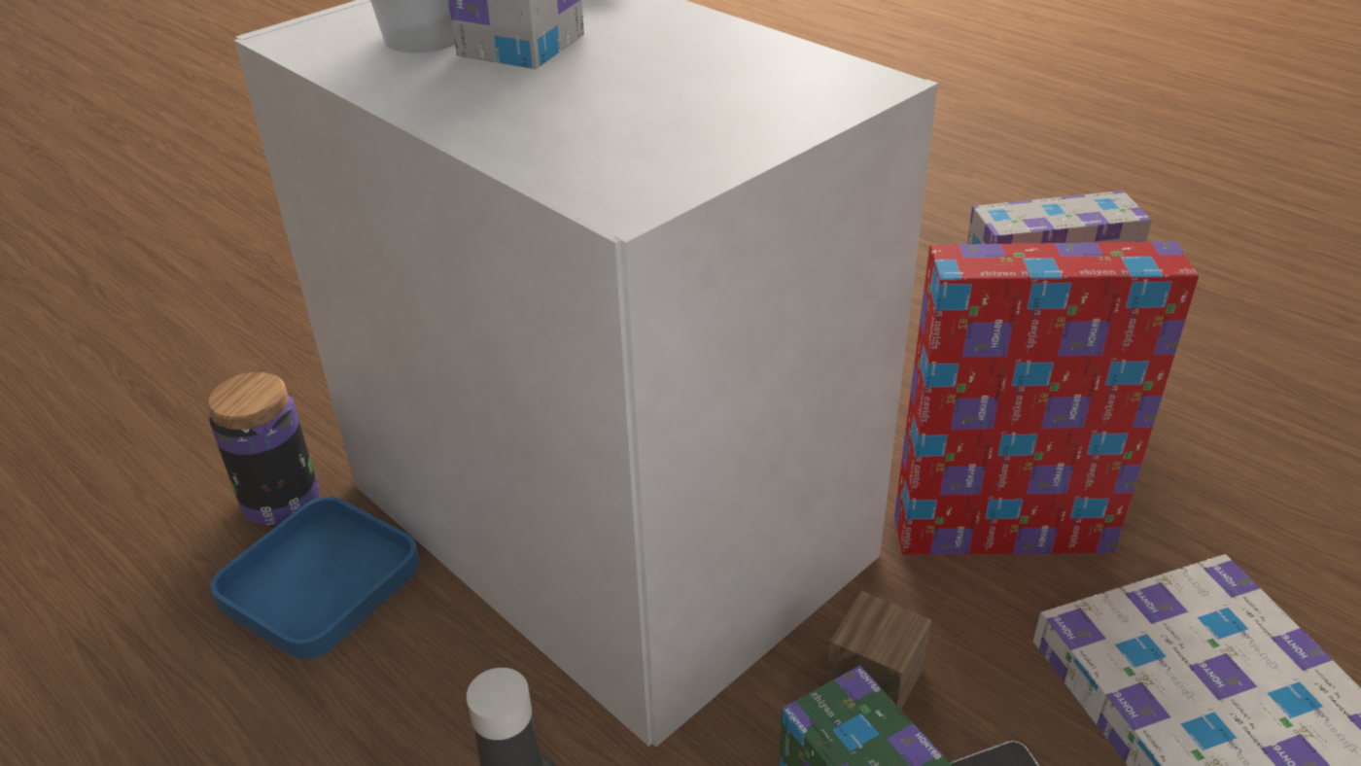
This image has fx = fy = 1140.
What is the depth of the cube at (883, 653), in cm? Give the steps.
True span ≈ 7.7 cm
Edge pixels: (835, 633), (922, 669)
Apparent span = √((922 − 835)² + (669 − 633)²) = 94 px
Depth = focal length × true span ÷ apparent span = 1140 × 7.7 ÷ 94 = 93.4 cm
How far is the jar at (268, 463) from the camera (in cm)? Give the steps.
True span ≈ 14.0 cm
Edge pixels: (239, 375), (286, 517)
Apparent span = √((286 − 239)² + (517 − 375)²) = 150 px
Depth = focal length × true span ÷ apparent span = 1140 × 14.0 ÷ 150 = 106.4 cm
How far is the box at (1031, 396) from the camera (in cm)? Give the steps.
True span ≈ 19.8 cm
Edge pixels: (912, 381), (1156, 413)
Apparent span = √((1156 − 912)² + (413 − 381)²) = 246 px
Depth = focal length × true span ÷ apparent span = 1140 × 19.8 ÷ 246 = 91.8 cm
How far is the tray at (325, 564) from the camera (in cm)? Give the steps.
True span ≈ 15.1 cm
Edge pixels: (252, 631), (377, 518)
Apparent span = √((377 − 252)² + (631 − 518)²) = 169 px
Depth = focal length × true span ÷ apparent span = 1140 × 15.1 ÷ 169 = 101.9 cm
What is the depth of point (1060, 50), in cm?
193.9
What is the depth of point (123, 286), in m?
1.413
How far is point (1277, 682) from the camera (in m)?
0.864
